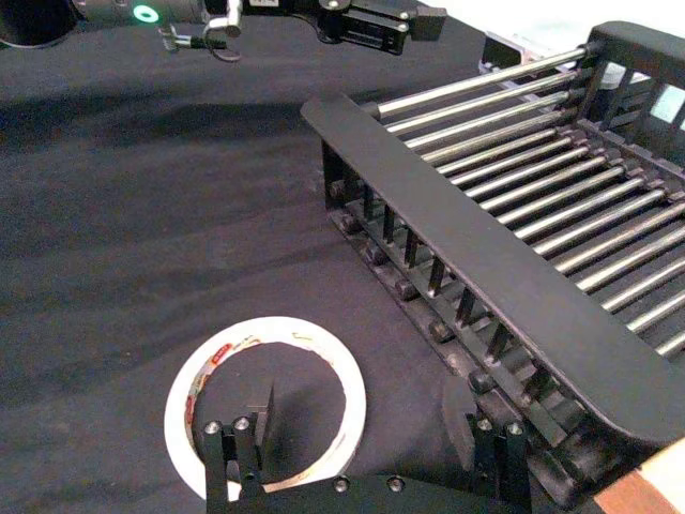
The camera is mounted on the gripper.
<question>depth check: point (552, 51) beyond point (409, 66)? Answer yes or no.</question>
<answer>no</answer>
<question>As seen in the photo, which lies farther from the camera: point (352, 392) or point (320, 205)?</question>
<answer>Point (320, 205).</answer>
<question>Point (183, 134) and point (381, 361): which is further from the camera?</question>
<answer>Point (183, 134).</answer>
<question>Checking: how far is point (457, 374) from my camera right now in mm?</question>
<answer>It's about 206 mm away.</answer>
<question>Using depth, how far is point (457, 374) from point (381, 361) in mm?</question>
<answer>Just about 38 mm.</answer>
